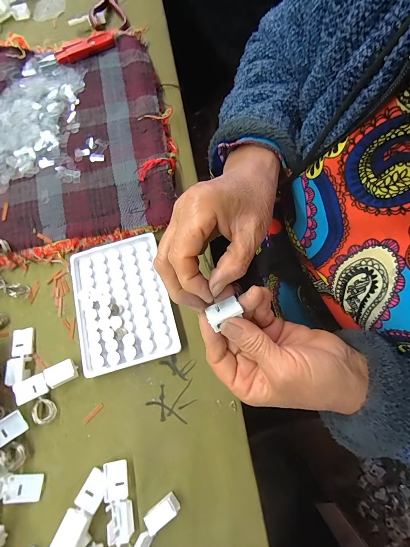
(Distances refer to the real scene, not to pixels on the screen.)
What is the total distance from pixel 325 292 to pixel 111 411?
9.81 inches

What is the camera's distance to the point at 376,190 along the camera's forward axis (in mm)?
215

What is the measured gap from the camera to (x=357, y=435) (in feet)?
0.665

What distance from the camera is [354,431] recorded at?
0.664 feet

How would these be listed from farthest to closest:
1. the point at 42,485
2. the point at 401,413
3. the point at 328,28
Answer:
the point at 42,485 → the point at 328,28 → the point at 401,413

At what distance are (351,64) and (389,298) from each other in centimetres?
17.1

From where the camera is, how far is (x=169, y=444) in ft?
0.816

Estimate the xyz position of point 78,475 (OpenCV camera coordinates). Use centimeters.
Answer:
(-11.0, 17.5, 24.3)

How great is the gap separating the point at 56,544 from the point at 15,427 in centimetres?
9.4

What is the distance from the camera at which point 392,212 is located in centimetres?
21.2

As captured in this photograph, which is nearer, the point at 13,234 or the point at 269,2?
the point at 13,234

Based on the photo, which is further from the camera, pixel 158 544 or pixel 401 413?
pixel 158 544

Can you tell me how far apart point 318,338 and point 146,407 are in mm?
167

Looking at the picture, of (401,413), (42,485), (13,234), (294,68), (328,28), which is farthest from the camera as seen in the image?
(13,234)

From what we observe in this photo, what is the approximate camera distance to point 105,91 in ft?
1.205

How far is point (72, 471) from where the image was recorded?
0.806 feet

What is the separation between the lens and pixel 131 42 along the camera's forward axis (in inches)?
16.00

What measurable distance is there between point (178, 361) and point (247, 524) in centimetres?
13.7

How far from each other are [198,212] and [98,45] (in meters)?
0.378

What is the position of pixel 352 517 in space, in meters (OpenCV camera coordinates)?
(0.406, 0.672, 0.772)

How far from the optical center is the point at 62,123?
35.8 centimetres

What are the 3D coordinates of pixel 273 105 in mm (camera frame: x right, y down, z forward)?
(62, -151, 252)

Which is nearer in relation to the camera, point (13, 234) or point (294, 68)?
point (294, 68)
